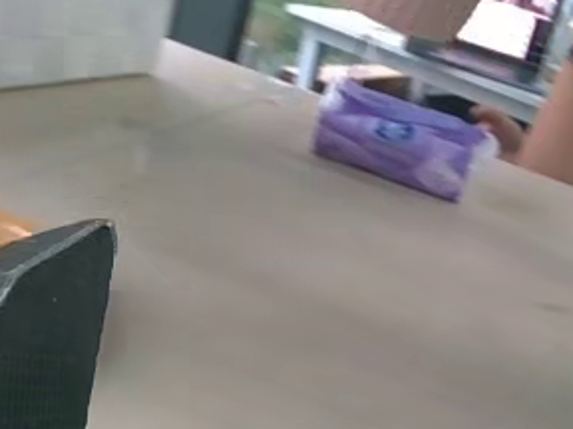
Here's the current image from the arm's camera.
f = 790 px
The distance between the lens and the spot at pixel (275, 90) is 29.8 inches.
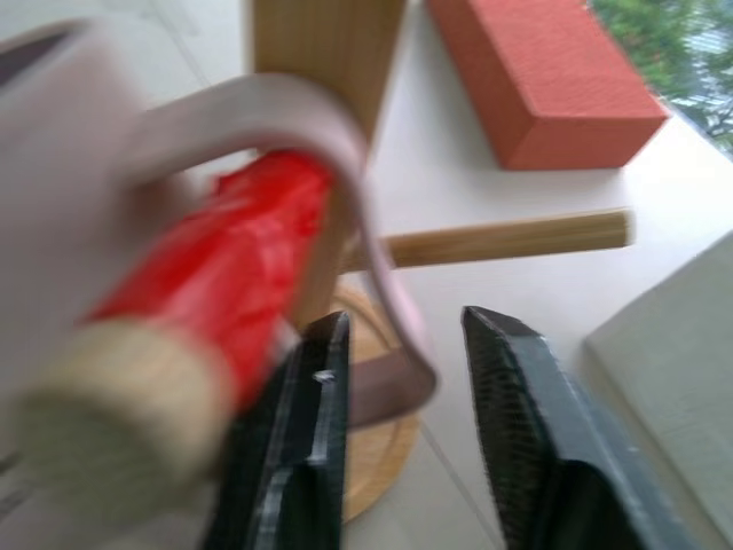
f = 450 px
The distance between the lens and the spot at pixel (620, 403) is 9.8 inches.
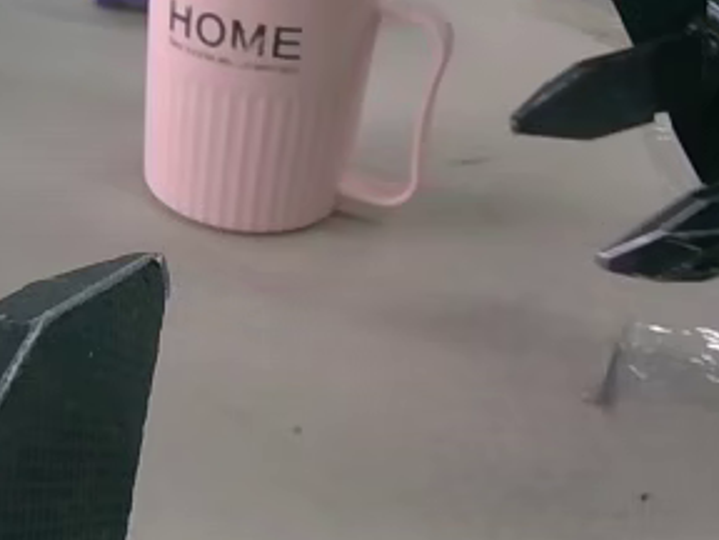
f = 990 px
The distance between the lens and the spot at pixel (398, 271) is 13.9 inches.
